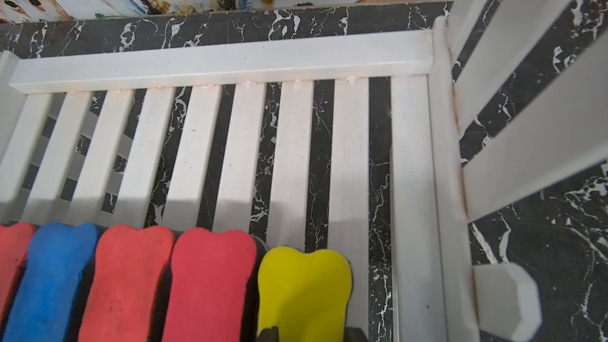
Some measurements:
Question: What left-right shift would put the TCP in line with the yellow eraser located at (x=304, y=288)? (Unit: centimetres)
Answer: left by 0.4cm

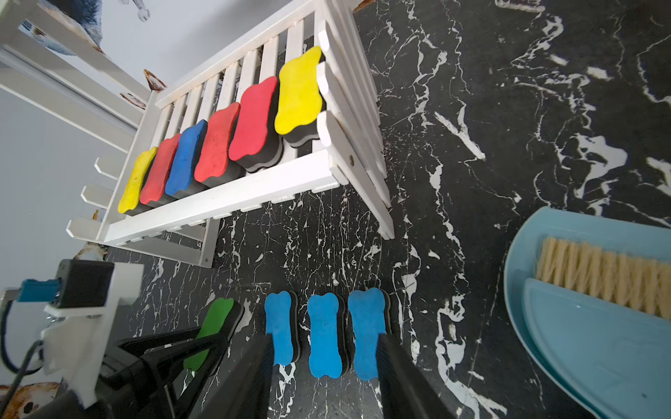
Question: What left-right shift would put the TCP in line with the dustpan located at (x=598, y=362)? (Unit: centimetres)
Answer: right by 17.6cm

